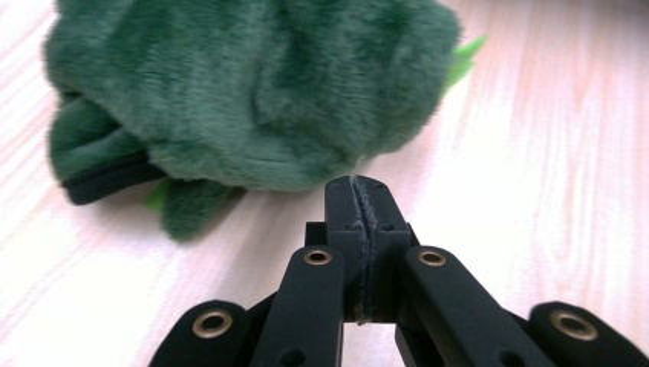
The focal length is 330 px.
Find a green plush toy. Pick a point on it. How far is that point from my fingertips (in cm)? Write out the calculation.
Where the fingertips would meet: at (352, 205), depth ≈ 11.4 cm
Green plush toy: at (225, 95), depth ≈ 10.4 cm
Ahead = object depth - fingertip depth = 10.4 - 11.4 = -1.0 cm
Right of the fingertips ≈ -4.1 cm
Down from the fingertips ≈ -3.5 cm
Total distance = sqrt(ahead^2 + right^2 + down^2) = sqrt((-1.0)^2 + (-4.1)^2 + (-3.5)^2) = 5.5 cm
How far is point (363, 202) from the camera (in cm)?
9.2
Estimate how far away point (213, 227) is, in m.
0.140
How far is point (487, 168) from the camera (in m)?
0.171
